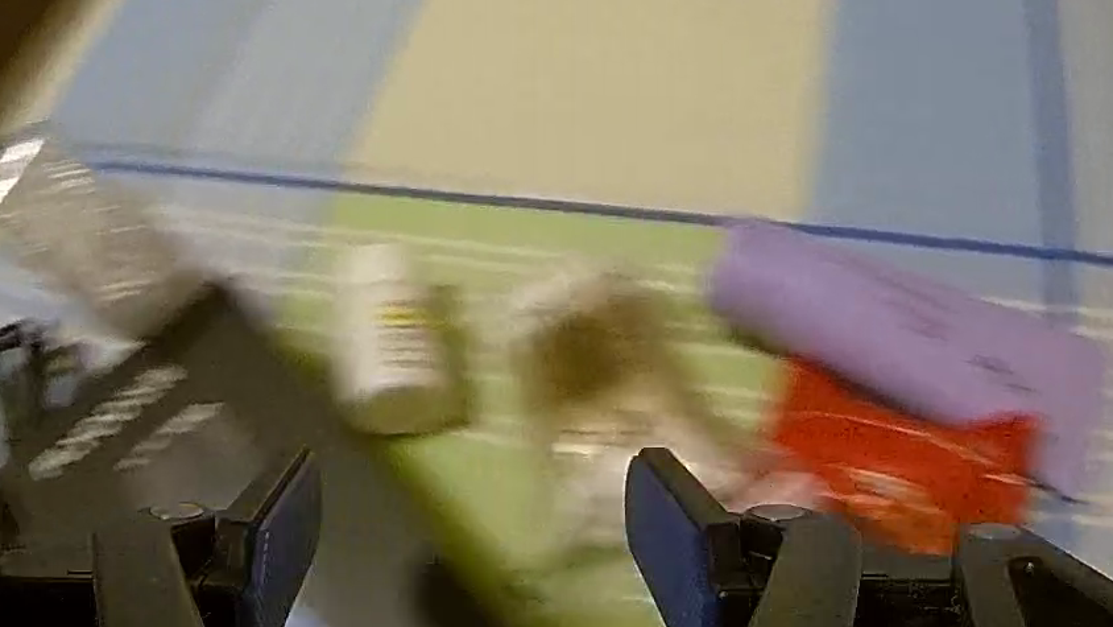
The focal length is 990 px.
Could you check if the purple tube near 898,324 is to the left or right of the white pill bottle near 391,343 in this image?
Right.
Taking the red packet near 885,462 as the fixed target, in which direction, right or left, must the black carton near 160,429 travel within the frame?
Right.
Based on the image, is the white pill bottle near 391,343 more than 60 millimeters across?
No.
Image question: is the white pill bottle near 391,343 up or down from the red packet near 885,462?
Up.
